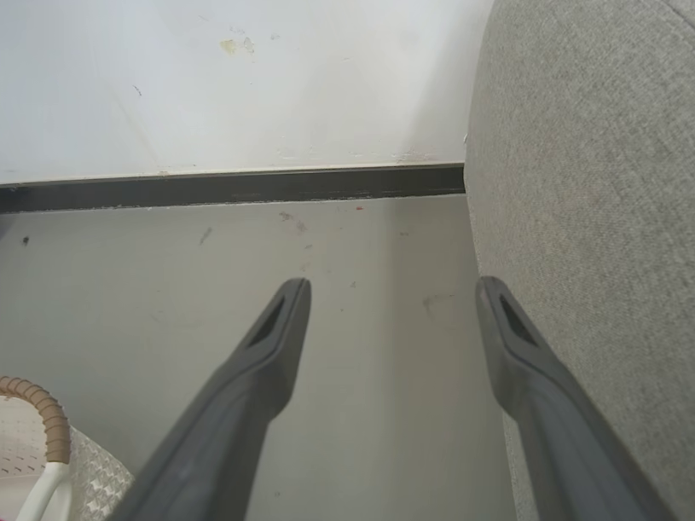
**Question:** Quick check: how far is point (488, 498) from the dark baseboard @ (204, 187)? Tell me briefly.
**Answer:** approx 48.9 cm

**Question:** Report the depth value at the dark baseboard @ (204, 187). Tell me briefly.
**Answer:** The depth is 58.1 cm.

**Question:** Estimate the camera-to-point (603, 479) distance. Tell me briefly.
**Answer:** Roughly 5.5 cm.

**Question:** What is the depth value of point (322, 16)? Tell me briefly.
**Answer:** It's roughly 40.2 cm from the lens.

